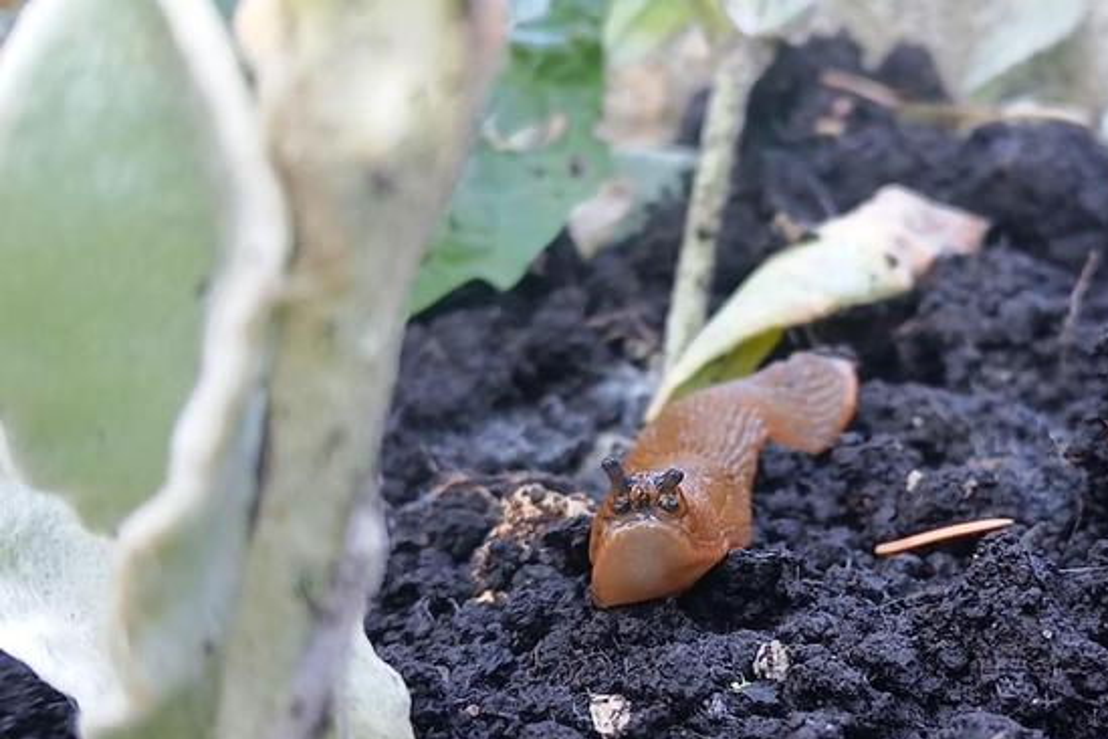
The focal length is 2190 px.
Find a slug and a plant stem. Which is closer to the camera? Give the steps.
Slug: pixel (707, 475), depth ≈ 30.8 cm
Plant stem: pixel (713, 186), depth ≈ 36.7 cm
Comparison: 30.8 < 36.7
Closer: slug
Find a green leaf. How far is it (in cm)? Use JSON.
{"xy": [822, 283], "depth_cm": 36.0}
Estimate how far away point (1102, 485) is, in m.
0.295
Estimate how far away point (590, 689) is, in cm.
25.8
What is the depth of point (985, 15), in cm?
48.1
